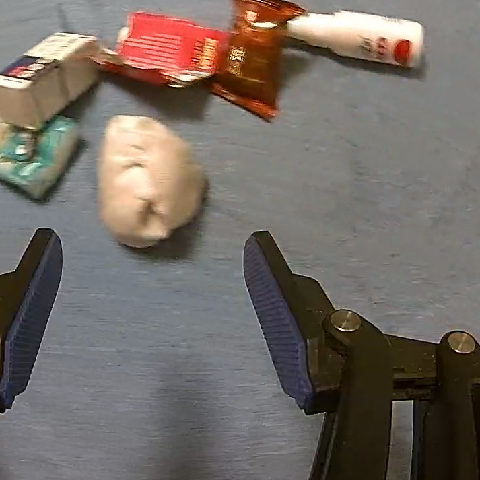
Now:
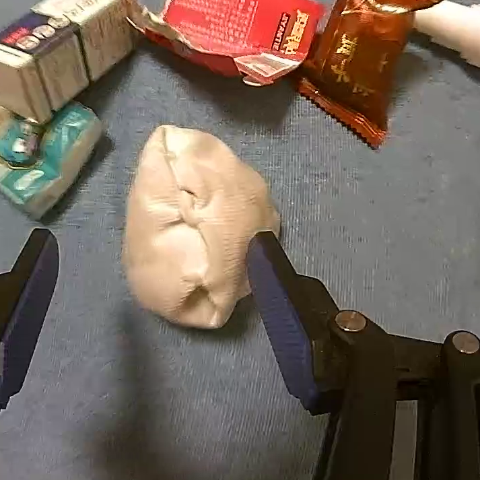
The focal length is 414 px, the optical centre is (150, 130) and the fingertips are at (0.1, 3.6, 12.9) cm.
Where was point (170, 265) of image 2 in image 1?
[129, 195]
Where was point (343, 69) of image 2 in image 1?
[238, 70]
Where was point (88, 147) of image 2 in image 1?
[70, 145]
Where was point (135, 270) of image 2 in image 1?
[107, 207]
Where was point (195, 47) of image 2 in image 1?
[138, 67]
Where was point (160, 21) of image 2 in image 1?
[114, 54]
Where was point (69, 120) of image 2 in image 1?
[56, 126]
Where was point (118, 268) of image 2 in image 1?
[97, 224]
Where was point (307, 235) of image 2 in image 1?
[224, 182]
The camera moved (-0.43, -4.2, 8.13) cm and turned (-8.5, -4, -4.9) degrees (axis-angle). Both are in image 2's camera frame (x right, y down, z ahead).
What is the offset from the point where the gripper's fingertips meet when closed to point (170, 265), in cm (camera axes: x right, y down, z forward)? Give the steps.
Match in image 1: (129, 195)
Lens distortion: small
With the camera's turn undone = (129, 195) rotated by (8.5, 4, 4.9) degrees = (155, 132)
Disparity in y = 132 - 265 = -133 px
Pixels from centre = 132 - 130 = 2 px
Depth = (focal length × move down - pixels from centre × move ahead) / disparity = (414 × (-4.2) - 2 × 8.13) / (-133) = (-1738.8 - 16.26) / (-133) = -1755.06 / (-133) = 13.2 cm
Right of the camera ≈ 0.6 cm
Down from the camera ≈ 4.5 cm
Offset = (right, down, depth) - fingertips = (0.6, 4.5, 13.2) - (0.1, 3.6, 12.9) = (0.5, 0.9, 0.3) cm
Between the fingers? yes
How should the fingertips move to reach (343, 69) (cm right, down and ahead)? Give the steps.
Match in image 1: (238, 70)
Lens distortion: too large to triangulate
Estimated depth ≈ 15.6 cm
Right of the camera ≈ 7.9 cm
Down from the camera ≈ -2.5 cm
Offset = (right, down, depth) - fingertips = (7.9, -2.5, 15.6) - (0.1, 3.6, 12.9) = (7.8, -6.1, 2.7) cm
Between the fingers? no
